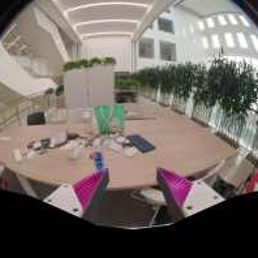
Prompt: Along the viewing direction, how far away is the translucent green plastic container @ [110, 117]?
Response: 1.07m

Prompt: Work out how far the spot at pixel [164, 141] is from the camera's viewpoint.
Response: 0.95m

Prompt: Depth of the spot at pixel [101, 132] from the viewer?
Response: 1.13m

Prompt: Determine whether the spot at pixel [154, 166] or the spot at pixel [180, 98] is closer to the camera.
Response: the spot at pixel [154, 166]

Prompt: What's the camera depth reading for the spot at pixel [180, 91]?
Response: 3.00m

